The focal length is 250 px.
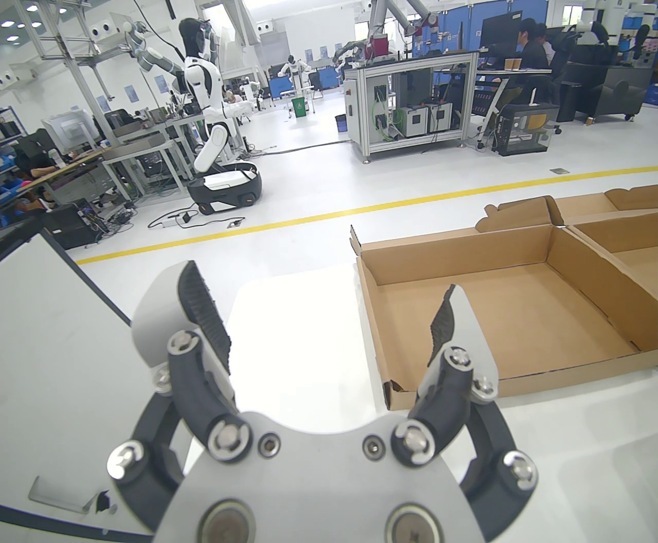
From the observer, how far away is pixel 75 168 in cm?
283.8

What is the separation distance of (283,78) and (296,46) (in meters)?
1.100

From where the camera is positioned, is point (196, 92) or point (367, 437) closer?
point (367, 437)

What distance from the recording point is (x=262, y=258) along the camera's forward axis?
1.780 metres

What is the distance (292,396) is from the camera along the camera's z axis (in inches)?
12.16

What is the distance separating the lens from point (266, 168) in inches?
130.42

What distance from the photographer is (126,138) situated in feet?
10.200

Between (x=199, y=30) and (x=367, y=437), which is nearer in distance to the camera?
(x=367, y=437)

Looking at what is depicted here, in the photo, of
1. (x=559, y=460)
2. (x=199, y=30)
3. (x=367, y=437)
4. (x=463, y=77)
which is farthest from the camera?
(x=463, y=77)

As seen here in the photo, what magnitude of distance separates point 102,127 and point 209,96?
7.584 feet

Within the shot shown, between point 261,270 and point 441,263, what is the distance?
1417 millimetres

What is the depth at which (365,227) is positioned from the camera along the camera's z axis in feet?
6.074

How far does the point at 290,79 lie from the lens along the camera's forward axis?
5970mm

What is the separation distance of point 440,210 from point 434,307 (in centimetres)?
173.7

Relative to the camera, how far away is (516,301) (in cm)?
34.6

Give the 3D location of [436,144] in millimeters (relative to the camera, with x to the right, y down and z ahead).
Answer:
(1395, -1580, 2910)

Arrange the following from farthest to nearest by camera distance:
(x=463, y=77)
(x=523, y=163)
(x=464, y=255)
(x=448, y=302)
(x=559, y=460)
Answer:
1. (x=463, y=77)
2. (x=523, y=163)
3. (x=464, y=255)
4. (x=559, y=460)
5. (x=448, y=302)

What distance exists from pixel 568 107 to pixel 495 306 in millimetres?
4606

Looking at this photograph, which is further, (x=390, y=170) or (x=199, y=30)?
(x=390, y=170)

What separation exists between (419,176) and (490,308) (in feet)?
7.615

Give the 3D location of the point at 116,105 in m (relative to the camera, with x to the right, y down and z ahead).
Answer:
(-3.175, -2.630, 3.540)

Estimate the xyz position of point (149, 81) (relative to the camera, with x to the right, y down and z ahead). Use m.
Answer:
(-2.906, -3.277, 3.896)

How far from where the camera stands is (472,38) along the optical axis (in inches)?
99.95
